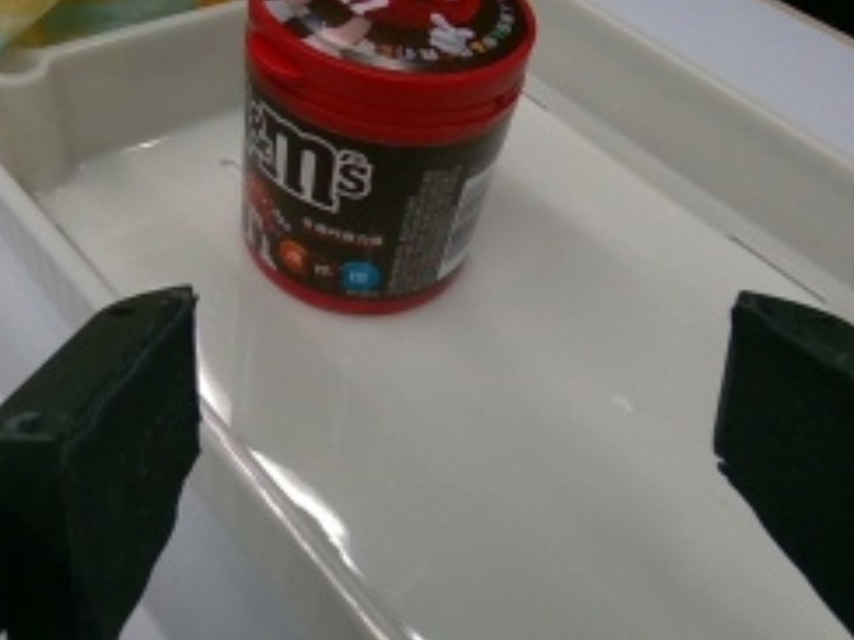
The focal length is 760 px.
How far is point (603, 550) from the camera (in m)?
0.17
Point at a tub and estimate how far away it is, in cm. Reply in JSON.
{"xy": [379, 120], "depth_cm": 15.5}
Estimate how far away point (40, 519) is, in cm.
6.4
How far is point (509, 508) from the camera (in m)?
0.17
